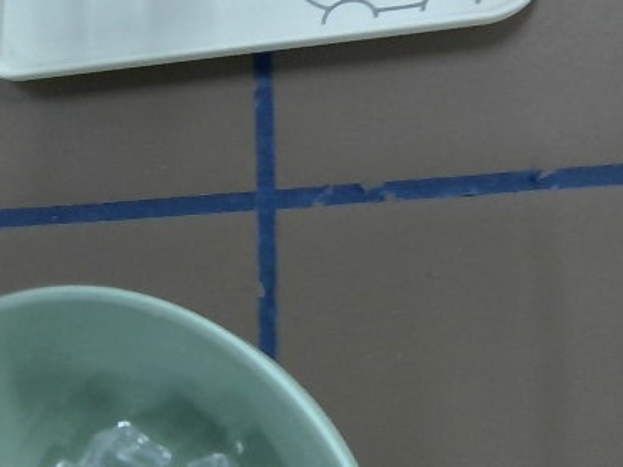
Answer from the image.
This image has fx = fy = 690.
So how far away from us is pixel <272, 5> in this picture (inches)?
Pixel <272, 5> sits about 14.2 inches away.
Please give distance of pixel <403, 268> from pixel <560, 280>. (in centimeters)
That's roughly 7.2 centimeters.
